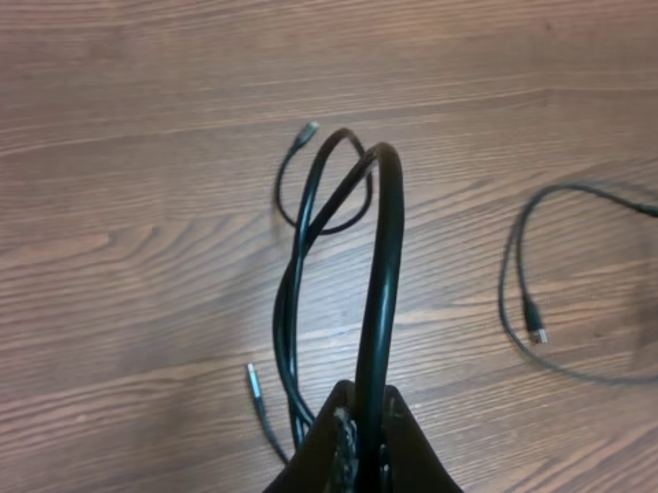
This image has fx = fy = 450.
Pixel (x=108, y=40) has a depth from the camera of 0.453 m.
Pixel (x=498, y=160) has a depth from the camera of 0.476 m.
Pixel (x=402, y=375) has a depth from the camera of 0.403 m.
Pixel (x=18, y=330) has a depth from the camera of 0.377 m.
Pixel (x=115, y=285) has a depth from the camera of 0.394 m.
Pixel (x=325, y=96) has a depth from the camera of 0.468 m.
